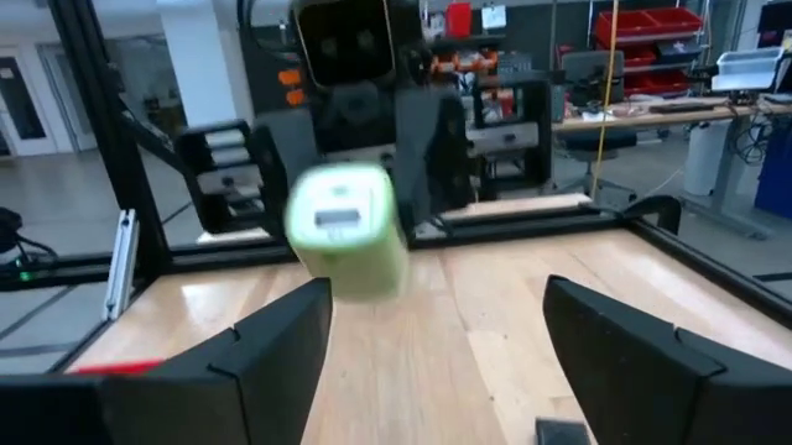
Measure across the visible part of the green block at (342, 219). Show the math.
True size ≈ 4.0 cm
Edges: (334, 163), (355, 300)
Size in pixels = √((355 − 334)² + (300 − 163)²) = 139 px
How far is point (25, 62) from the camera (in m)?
4.467
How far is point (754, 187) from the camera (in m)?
2.785
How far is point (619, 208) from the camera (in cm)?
63.6
